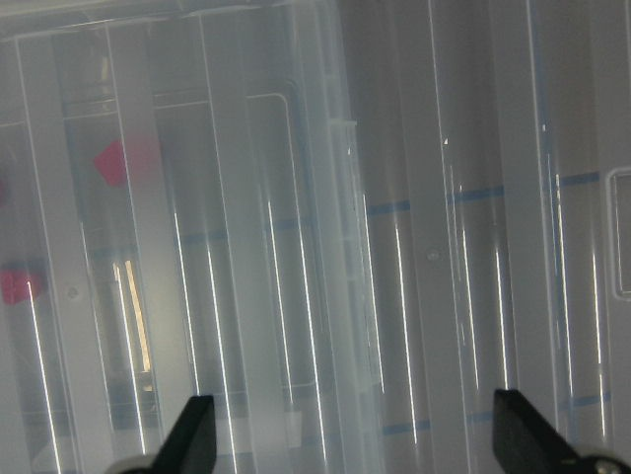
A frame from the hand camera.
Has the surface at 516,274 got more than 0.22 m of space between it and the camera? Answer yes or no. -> Yes
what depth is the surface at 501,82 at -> Approximately 0.298 m
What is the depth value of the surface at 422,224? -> Approximately 0.307 m
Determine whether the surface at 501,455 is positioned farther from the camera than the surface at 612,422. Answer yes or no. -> No
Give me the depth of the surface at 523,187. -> Approximately 0.304 m
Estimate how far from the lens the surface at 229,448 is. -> Approximately 0.324 m
